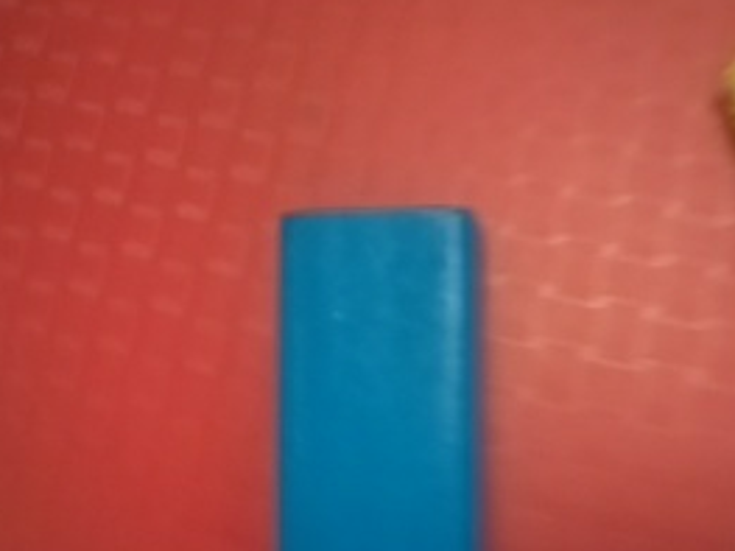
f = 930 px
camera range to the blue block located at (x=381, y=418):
0.13 metres
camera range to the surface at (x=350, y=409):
0.14 metres
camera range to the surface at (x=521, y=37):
0.15 metres
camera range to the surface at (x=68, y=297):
0.16 metres
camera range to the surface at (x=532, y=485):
0.14 metres
